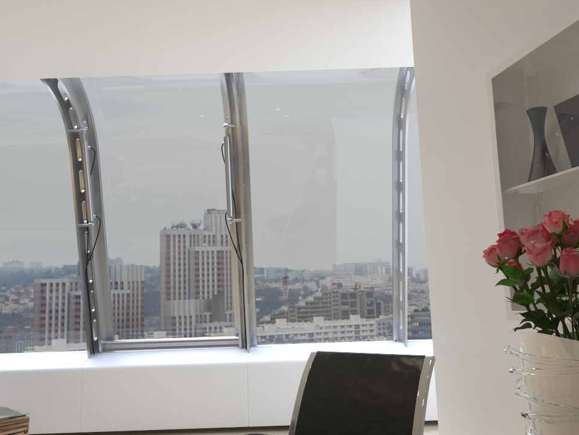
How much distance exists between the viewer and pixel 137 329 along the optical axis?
5500mm

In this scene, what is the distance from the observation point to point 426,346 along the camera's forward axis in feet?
17.1

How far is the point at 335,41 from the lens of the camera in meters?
3.61

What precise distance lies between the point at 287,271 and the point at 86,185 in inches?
82.1

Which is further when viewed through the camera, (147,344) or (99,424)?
(147,344)

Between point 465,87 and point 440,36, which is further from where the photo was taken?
point 440,36

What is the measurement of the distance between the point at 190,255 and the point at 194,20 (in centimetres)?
267

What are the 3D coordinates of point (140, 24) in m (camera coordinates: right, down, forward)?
(-0.91, -1.18, 3.31)

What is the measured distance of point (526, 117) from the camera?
182cm

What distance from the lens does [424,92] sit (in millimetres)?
2896

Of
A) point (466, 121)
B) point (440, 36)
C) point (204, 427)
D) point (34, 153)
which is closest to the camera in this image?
point (466, 121)

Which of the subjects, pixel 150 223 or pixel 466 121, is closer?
pixel 466 121

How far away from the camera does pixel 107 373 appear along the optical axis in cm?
499

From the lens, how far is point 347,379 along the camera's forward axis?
2.41m

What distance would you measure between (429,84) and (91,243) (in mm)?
3612

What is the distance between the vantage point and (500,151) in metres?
1.96

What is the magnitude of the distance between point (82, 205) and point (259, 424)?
2.69m

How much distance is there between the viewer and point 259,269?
542cm

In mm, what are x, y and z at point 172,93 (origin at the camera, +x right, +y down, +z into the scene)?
(-1074, -1140, 4970)

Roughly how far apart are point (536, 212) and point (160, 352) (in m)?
4.29

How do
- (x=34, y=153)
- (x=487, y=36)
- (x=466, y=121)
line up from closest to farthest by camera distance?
(x=487, y=36) < (x=466, y=121) < (x=34, y=153)

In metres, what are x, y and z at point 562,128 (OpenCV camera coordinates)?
(0.84, -0.27, 1.66)

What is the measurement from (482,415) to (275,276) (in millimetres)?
3242
